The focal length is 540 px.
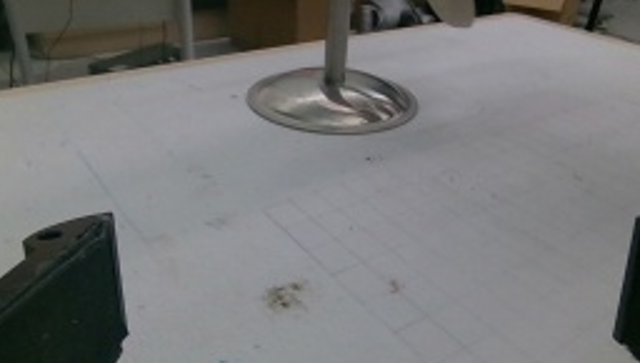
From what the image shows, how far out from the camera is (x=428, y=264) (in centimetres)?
29.0

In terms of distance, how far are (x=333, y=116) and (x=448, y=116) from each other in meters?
0.10

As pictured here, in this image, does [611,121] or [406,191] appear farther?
[611,121]

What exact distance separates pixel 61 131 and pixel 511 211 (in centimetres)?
32.7

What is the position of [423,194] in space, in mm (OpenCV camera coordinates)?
(67, 8, 354)

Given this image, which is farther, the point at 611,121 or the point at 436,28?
the point at 436,28

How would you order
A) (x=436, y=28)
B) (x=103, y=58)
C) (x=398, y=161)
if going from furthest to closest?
(x=103, y=58) → (x=436, y=28) → (x=398, y=161)

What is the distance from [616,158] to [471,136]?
0.358ft

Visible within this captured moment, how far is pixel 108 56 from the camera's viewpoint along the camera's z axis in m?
2.39

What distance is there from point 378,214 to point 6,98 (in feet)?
1.10

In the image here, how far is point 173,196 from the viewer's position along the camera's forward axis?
0.34 meters

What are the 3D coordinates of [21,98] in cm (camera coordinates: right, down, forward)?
(-25.1, -6.9, 45.6)

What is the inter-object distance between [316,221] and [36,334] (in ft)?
0.85

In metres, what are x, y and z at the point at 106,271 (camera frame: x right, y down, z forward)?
(-0.033, 0.014, 0.082)

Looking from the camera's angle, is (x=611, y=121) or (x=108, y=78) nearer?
(x=611, y=121)

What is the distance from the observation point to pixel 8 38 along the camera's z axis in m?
2.42

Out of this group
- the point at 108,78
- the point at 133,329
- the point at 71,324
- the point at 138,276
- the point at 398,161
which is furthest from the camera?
the point at 108,78

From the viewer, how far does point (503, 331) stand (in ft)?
0.82

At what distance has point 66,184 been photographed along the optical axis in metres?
0.34

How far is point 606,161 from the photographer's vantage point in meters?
0.41

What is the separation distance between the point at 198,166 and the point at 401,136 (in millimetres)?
159

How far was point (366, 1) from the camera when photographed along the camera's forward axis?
8.568 feet

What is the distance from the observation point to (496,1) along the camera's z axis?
9.484ft
